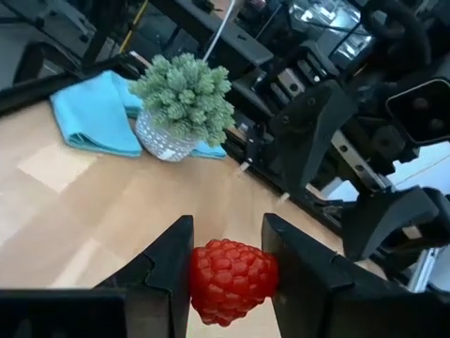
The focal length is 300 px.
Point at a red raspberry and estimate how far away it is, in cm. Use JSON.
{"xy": [233, 281], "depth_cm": 8.1}
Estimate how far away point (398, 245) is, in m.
0.252
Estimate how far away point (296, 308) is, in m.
0.069
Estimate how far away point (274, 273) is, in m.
0.079
